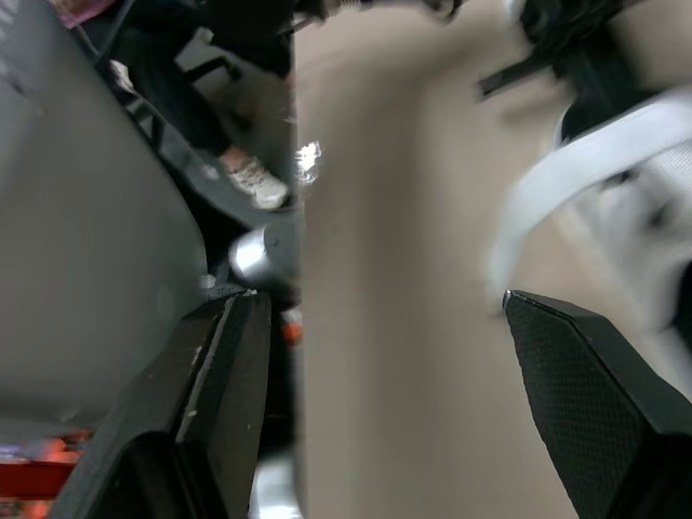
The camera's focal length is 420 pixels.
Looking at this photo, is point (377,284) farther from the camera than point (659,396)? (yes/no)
yes
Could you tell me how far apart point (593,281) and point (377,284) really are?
4.6 in
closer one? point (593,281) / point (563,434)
point (563,434)
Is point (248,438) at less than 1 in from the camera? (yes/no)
no
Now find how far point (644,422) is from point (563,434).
0.8 in
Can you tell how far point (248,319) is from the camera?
3.1 in
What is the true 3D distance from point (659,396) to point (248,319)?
2.7 in
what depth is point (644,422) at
2.3 in
